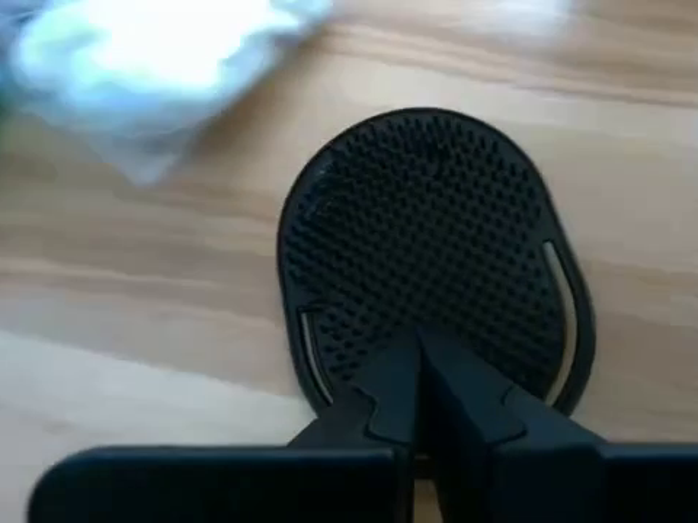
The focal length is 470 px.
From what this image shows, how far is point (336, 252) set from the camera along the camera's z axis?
0.124 meters

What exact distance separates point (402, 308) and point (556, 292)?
1.50 inches

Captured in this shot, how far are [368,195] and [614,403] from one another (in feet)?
0.260

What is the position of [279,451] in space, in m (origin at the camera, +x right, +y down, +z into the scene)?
(-0.005, 0.014, 0.035)

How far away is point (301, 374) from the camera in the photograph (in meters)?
0.117

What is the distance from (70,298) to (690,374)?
0.543 ft

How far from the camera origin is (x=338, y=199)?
0.127 m

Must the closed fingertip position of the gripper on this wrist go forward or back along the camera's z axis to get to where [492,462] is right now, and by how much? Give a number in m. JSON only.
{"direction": "back", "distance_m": 0.052}

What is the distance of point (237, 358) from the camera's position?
5.00 inches

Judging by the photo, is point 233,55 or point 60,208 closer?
point 233,55

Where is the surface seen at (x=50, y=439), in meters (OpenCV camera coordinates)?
(-0.079, 0.047, 0.129)

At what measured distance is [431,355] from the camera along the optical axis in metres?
0.086

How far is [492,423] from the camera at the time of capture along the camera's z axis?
0.061 m

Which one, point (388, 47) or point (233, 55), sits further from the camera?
point (388, 47)

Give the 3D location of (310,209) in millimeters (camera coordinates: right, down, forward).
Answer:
(-10, -14, 127)

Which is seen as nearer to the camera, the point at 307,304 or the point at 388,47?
the point at 307,304

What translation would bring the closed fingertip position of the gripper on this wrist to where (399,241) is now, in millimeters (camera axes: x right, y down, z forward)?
(-4, -24, 14)

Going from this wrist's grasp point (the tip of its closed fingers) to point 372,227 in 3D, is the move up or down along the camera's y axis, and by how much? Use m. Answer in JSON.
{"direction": "up", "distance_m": 0.028}

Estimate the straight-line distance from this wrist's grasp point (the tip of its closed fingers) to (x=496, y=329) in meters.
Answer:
0.019

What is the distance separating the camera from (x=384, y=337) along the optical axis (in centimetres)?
11.7

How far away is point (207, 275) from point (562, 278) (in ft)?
0.311

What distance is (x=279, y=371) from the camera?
0.124 meters

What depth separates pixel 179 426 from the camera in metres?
0.125

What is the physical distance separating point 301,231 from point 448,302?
43 millimetres

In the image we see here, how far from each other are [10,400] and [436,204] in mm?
128
